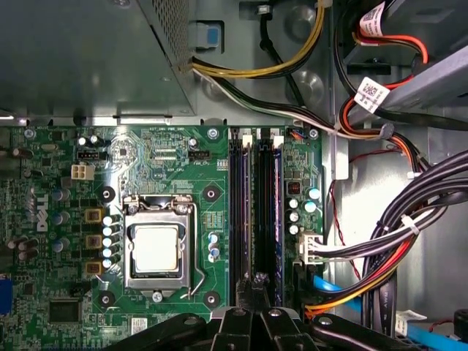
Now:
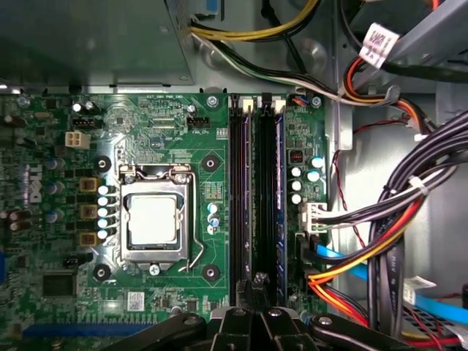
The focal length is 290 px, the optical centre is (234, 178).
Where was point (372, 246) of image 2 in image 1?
[366, 281]
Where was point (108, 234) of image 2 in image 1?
[112, 262]
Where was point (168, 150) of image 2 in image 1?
[170, 181]
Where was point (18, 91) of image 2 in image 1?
[25, 122]
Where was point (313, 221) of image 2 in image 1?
[309, 253]
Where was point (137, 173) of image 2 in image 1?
[140, 204]
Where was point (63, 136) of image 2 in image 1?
[69, 168]
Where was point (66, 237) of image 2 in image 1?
[72, 265]
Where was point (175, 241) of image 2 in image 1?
[177, 270]
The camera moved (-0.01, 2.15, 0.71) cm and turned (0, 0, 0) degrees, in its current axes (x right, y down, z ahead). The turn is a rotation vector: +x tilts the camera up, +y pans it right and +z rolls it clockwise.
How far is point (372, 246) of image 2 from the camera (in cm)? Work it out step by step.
In image 1: (366, 281)
Lens distortion: small
Without the rotation = (366, 281) rotated by (0, 0, 0) degrees = (366, 281)
Disparity in y = 281 - 246 = 35 px
Pixels from centre = 281 - 178 = 103 px
Depth = (focal length × move down - pixels from centre × move ahead) / disparity = (290 × 2.15 - 103 × 0.71) / 35 = (623.5 - 73.13) / 35 = 550.37 / 35 = 15.7 cm
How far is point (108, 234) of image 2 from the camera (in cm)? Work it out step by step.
In image 1: (112, 262)
Lens distortion: small
Without the rotation = (112, 262) rotated by (0, 0, 0) degrees = (112, 262)
Disparity in y = 262 - 234 = 28 px
Pixels from centre = 262 - 178 = 84 px
Depth = (focal length × move down - pixels from centre × move ahead) / disparity = (290 × 2.15 - 84 × 0.71) / 28 = (623.5 - 59.64) / 28 = 563.86 / 28 = 20.1 cm
